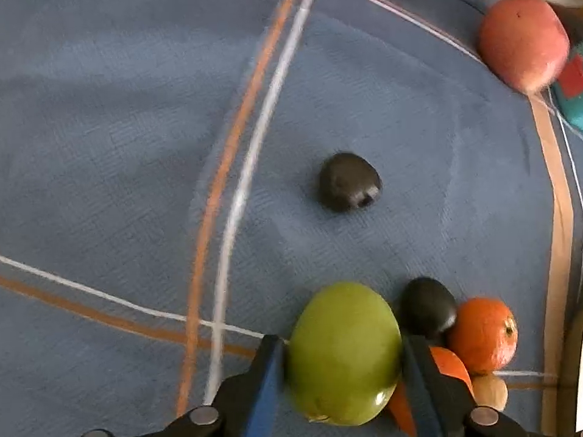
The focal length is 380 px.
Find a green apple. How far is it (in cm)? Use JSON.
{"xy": [343, 365], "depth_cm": 10.9}
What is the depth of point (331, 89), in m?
0.172
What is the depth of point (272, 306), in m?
0.136
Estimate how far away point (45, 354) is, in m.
0.096
